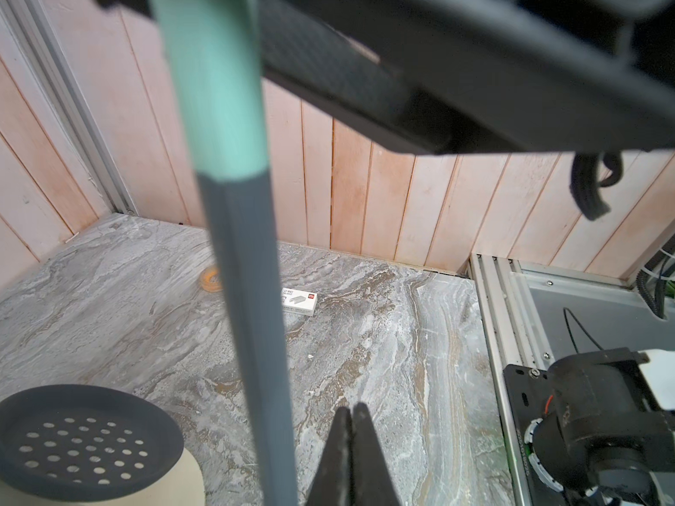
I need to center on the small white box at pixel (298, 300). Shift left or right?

left

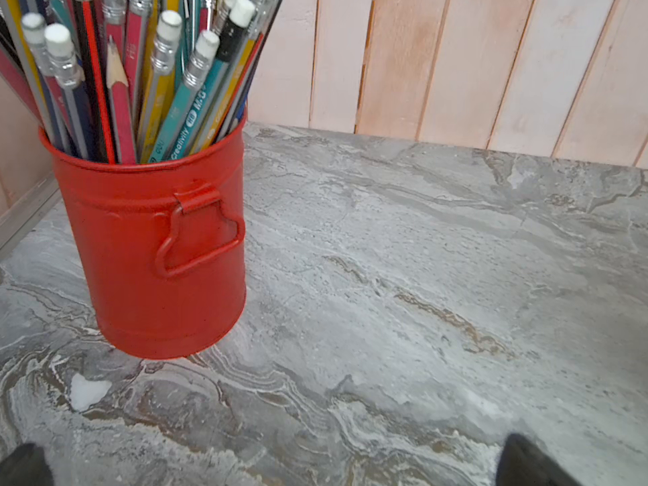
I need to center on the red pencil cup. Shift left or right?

left

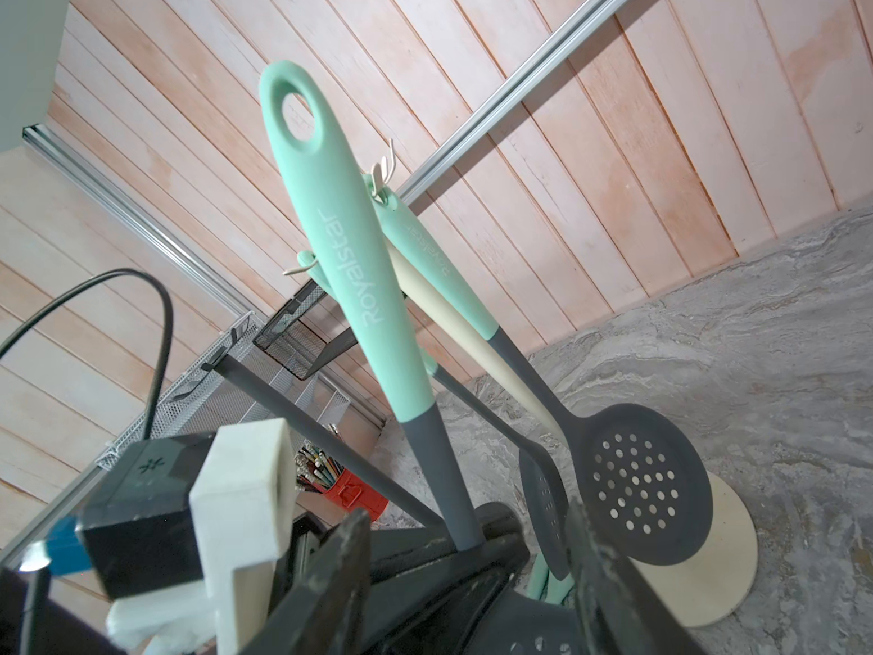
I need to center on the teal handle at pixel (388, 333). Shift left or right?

left

